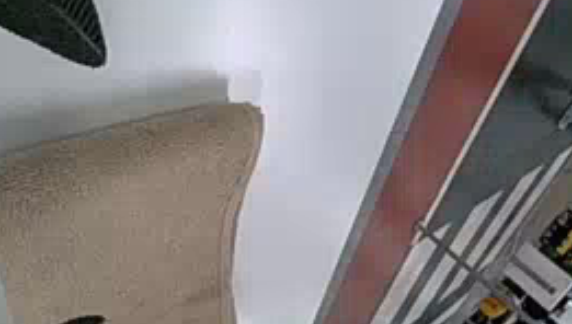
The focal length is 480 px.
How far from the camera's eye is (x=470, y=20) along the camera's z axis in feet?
7.228

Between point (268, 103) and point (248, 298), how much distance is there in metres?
0.269

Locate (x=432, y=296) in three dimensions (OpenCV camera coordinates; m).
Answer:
(1.806, 1.664, 5.712)

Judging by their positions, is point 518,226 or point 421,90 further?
point 518,226

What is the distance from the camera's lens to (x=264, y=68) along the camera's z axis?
1.124ft

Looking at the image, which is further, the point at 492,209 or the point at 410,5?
the point at 492,209

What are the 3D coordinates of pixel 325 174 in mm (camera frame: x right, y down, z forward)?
(40, 13, 480)

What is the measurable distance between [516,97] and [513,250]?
16.000 feet

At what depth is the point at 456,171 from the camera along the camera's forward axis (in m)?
3.438

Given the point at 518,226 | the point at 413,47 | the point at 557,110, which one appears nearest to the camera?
the point at 413,47

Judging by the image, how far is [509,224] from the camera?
616.5 centimetres

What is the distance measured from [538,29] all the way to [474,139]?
78.2 cm

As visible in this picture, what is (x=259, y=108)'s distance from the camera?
0.364m

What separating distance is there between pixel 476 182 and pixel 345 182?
3.805 meters

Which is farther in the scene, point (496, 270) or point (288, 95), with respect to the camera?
point (496, 270)

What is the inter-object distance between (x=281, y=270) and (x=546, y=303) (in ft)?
24.895

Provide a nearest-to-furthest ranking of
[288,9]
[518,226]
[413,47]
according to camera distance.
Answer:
[288,9] → [413,47] → [518,226]

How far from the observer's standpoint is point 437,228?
4.031 metres

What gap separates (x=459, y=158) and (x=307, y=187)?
3035 millimetres

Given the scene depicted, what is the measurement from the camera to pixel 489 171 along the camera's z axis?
13.263ft

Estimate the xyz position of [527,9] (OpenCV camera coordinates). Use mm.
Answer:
(1287, -812, 2544)

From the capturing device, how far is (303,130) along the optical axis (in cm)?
41.2

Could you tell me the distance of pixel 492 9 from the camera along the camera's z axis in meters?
2.274
